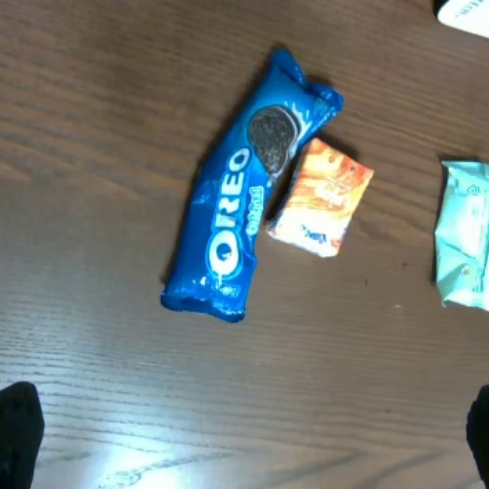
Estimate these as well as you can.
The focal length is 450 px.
Q1. Up or down, going by the wrist camera, to point the end effector at the blue Oreo pack at (291, 108)? Return JSON.
A1. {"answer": "up"}

Q2. how far do the fingers have to go forward to get to the mint-green packet at (478, 223)
Answer in cm. A rough figure will do. Return JSON.
A2. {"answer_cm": 26}

Q3. Looking at the image, does the orange packet at (330, 179) sit to the right of the end effector? Return JSON.
A3. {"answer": true}

Q4. need to line the fingers up with the blue Oreo pack at (291, 108), which way, left or right? Return JSON.
A4. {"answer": "right"}

Q5. left or right of the jaws: the mint-green packet at (478, 223)
Return JSON.
A5. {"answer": "right"}

